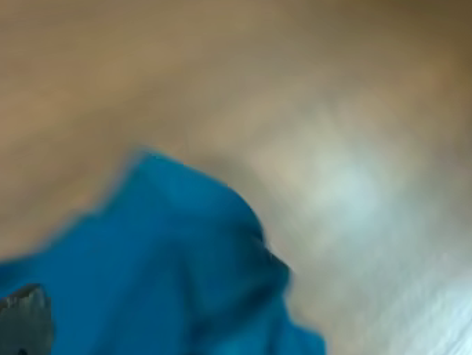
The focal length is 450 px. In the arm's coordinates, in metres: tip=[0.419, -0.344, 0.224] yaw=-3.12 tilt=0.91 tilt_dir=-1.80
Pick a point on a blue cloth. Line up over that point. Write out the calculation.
Blue cloth: pixel (159, 274)
Going straight down, the gripper lands at: (162, 330)
Gap right in the image ≈ -0.006 m
Gap up in the image ≈ 0.035 m
Image right, in the arm's axes = (cos(yaw), sin(yaw)) = (cos(-3.12), sin(-3.12)) = (-1.000, -0.022)
Image up, in the arm's axes = (-sin(yaw), cos(yaw)) = (0.022, -1.000)
Move = gap right × image right + gap up × image up = -0.006 × (-1.000, -0.022) + 0.035 × (0.022, -1.000) = (0.007, -0.035) m
New position = tip + move = (0.419, -0.344) + (0.007, -0.035) = (0.426, -0.379) m
Length of the move = √(0.007² + (-0.035)²) = 0.036 m
Lined up before the move (within 0.02 m)? 0.036 ≥ 0.02, so no
